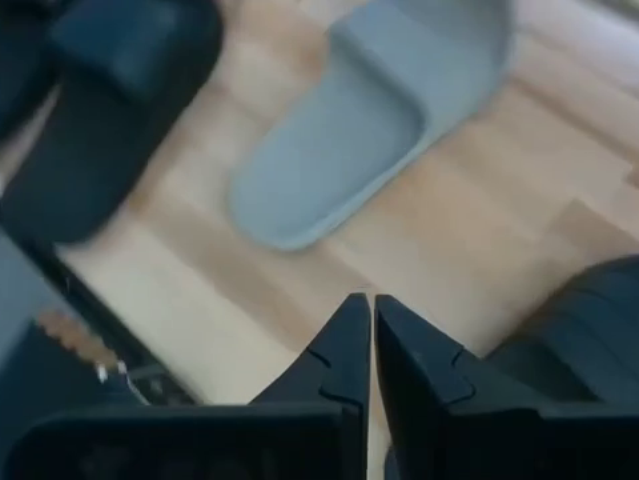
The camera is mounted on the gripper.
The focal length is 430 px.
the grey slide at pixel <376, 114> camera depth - 0.305 metres
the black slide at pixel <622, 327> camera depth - 0.221 metres
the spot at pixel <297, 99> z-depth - 0.347 metres
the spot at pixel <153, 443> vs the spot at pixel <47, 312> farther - the spot at pixel <47, 312>
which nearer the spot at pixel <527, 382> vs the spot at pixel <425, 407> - the spot at pixel <425, 407>
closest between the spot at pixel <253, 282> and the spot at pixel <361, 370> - the spot at pixel <361, 370>
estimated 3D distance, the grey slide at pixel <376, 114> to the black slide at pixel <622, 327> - 0.201 metres
